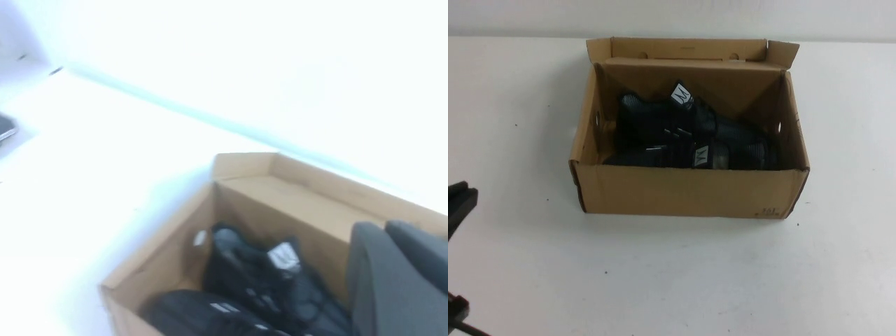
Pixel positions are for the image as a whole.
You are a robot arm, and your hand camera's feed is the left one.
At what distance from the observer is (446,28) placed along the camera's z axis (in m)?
0.53

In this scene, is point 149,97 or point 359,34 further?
point 149,97

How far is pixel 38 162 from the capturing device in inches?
34.39

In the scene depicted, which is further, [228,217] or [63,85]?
[63,85]

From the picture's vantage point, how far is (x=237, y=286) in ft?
1.72

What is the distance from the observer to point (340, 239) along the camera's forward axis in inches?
19.66

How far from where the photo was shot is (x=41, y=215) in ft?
2.48

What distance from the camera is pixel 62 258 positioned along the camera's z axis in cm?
67.6

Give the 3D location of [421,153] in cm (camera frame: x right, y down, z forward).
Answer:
(32.2, -3.0, 67.4)

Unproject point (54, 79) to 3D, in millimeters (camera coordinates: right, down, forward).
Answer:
(-444, -251, 1150)

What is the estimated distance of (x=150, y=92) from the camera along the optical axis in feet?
3.28

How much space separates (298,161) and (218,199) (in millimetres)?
176

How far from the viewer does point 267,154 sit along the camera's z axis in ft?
2.23

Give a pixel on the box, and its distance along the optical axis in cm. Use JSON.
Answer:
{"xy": [293, 203], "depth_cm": 56.4}

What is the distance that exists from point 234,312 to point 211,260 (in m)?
0.10

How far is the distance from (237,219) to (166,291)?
0.436 ft

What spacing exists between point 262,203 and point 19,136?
2.159ft
